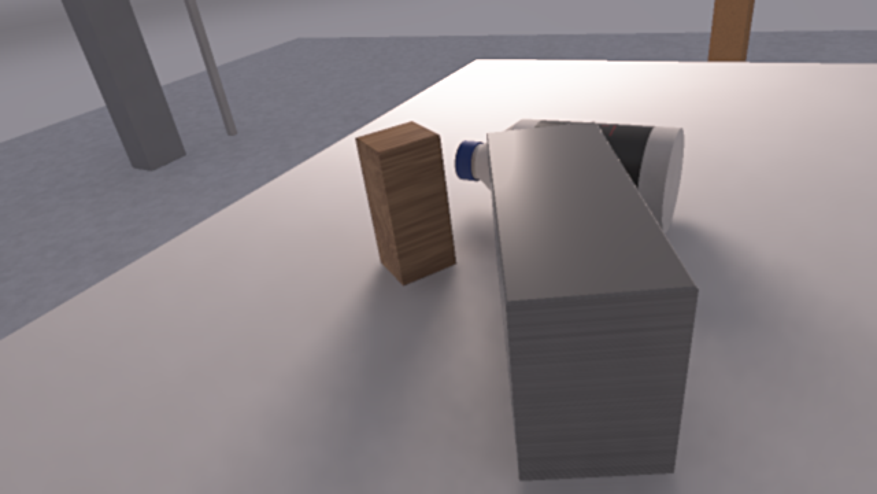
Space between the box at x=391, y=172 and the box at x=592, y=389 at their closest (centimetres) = 3
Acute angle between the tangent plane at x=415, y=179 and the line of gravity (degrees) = 0
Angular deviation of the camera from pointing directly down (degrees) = 59
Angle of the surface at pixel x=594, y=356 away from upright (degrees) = 0
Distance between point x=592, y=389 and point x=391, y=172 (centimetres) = 17
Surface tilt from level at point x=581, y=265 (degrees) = 0
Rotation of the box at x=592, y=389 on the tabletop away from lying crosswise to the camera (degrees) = 88
